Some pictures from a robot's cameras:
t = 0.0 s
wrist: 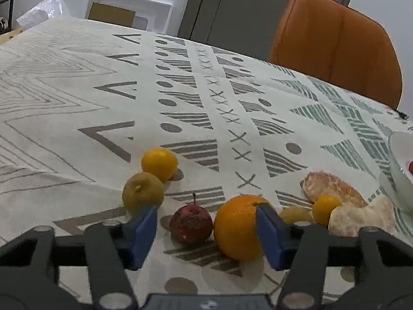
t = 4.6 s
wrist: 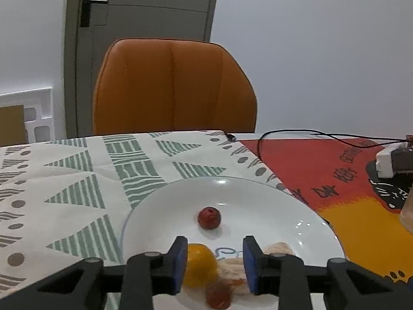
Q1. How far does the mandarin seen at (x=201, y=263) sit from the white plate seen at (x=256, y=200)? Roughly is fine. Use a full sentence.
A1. Measured point to point, the white plate seen at (x=256, y=200) and the mandarin seen at (x=201, y=263) are 5 in apart.

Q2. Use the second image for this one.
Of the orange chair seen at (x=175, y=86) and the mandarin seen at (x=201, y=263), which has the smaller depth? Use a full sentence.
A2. Depth-wise, of the orange chair seen at (x=175, y=86) and the mandarin seen at (x=201, y=263), the nearer is the mandarin.

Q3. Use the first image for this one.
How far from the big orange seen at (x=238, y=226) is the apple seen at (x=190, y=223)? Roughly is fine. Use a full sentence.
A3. In the real scene, the apple seen at (x=190, y=223) and the big orange seen at (x=238, y=226) are separated by 1 in, point to point.

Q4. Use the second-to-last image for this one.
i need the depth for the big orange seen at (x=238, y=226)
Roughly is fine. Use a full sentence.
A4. The range from the camera to the big orange seen at (x=238, y=226) is 7 in.

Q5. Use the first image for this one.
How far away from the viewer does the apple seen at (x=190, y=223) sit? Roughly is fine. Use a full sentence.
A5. From the lens, the apple seen at (x=190, y=223) is about 7 in away.

